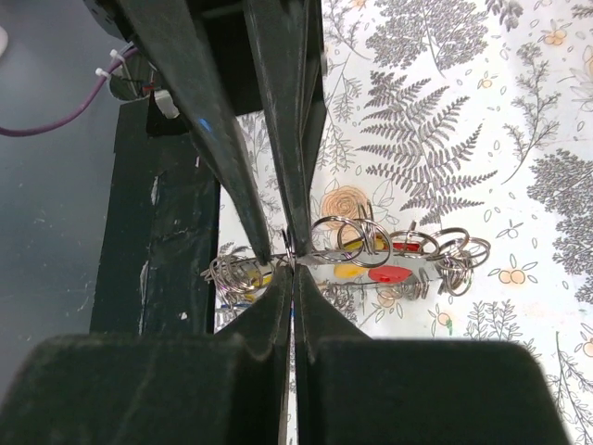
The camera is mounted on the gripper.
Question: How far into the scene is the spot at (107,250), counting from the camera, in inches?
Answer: It's 14.0 in away.

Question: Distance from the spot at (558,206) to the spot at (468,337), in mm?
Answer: They're about 114 mm apart.

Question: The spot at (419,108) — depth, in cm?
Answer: I'd say 31.2 cm.

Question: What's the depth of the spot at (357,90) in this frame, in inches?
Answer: Roughly 13.2 in.

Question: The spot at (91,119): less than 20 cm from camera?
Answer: No

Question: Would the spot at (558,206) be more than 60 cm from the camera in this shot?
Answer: No

